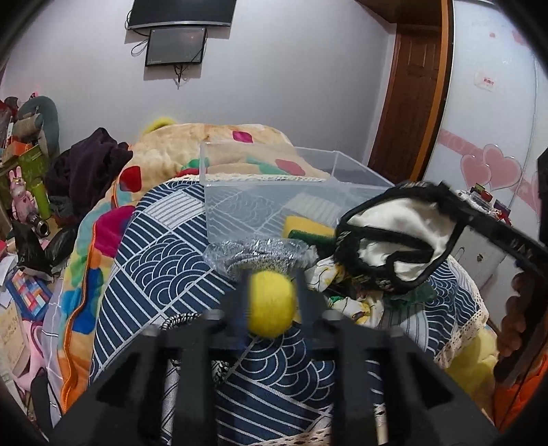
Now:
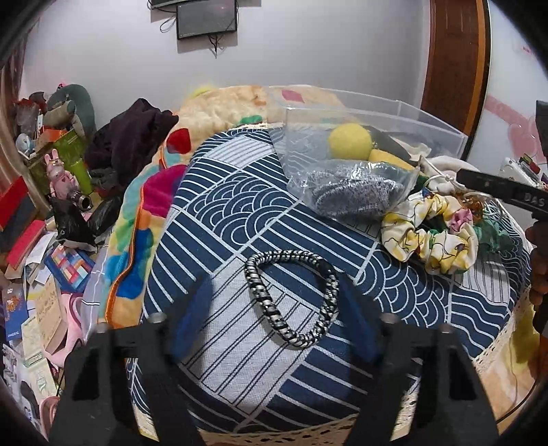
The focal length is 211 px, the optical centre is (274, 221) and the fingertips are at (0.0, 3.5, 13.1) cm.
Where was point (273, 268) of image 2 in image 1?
[187, 326]
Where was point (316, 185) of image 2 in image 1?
[227, 255]
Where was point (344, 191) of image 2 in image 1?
[248, 264]
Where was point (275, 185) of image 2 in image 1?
[198, 249]
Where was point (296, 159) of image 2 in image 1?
[215, 227]
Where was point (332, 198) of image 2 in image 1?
[239, 268]
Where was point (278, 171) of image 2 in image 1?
[203, 233]
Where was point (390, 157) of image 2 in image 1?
[305, 223]
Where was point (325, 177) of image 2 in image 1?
[236, 248]
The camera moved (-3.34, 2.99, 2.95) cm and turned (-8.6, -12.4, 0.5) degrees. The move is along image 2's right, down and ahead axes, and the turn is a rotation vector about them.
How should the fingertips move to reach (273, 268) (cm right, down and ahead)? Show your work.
Match in image 1: (187, 326)
Lens distortion: too large to triangulate
Depth by eye ≈ 13.2 cm
Right of the camera = (x - centre x) × depth / focal length = (273 - 274) × 13.2 / 211 = -0.1 cm
Down from the camera = (y - centre y) × depth / focal length = (268 - 221) × 13.2 / 211 = 2.9 cm
From the fingertips = (right, down, depth) - fingertips = (-0.1, 2.9, 13.2) - (0.0, 3.5, 13.1) = (-0.1, -0.6, 0.1) cm
Between the fingers? yes
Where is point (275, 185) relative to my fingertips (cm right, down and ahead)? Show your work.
Match in image 1: (198, 249)
Lens distortion: small
Corrected for the turn = (198, 249) rotated by (8.6, 12.4, -0.5) degrees = (247, 217)
Shift in y = 217 - 185 = 32 px
Pixels from centre = 217 - 221 = -4 px
Depth = (focal length × move down - pixels from centre × move ahead) / shift = (211 × 2.99 - (-4) × 2.95) / 32 = (630.89 - (-11.8)) / 32 = 642.69 / 32 = 20.1 cm
Right of the camera = (x - centre x) × depth / focal length = (275 - 274) × 20.1 / 211 = 0.1 cm
Down from the camera = (y - centre y) × depth / focal length = (185 - 221) × 20.1 / 211 = -3.4 cm
From the fingertips = (right, down, depth) - fingertips = (0.1, -3.4, 20.1) - (0.0, 3.5, 13.1) = (0.1, -6.9, 7.0) cm
Between the fingers? no
